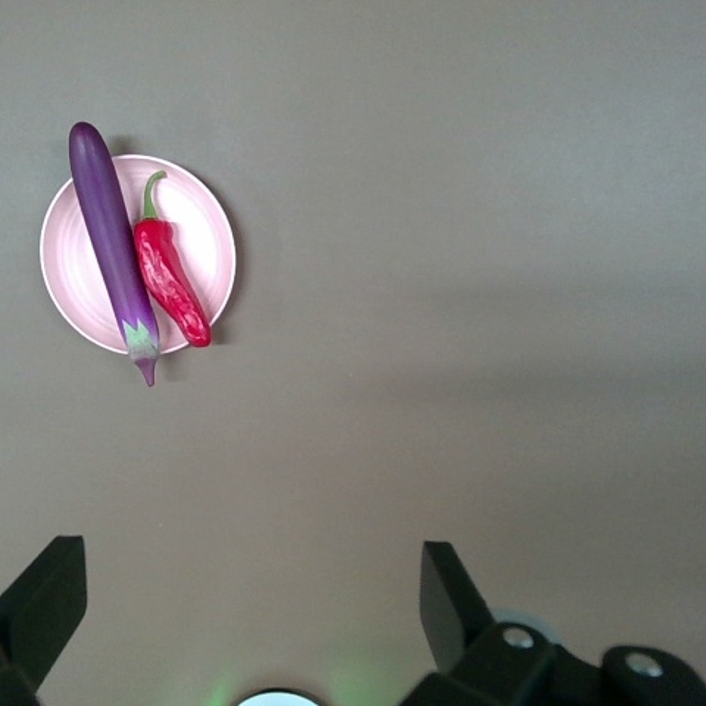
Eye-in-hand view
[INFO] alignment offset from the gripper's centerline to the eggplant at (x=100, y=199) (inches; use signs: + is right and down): [-6, -7]
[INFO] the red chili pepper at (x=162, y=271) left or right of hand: left
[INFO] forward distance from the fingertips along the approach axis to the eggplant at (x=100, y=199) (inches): 15
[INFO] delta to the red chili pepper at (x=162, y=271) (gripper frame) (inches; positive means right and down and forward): [-4, -4, 15]
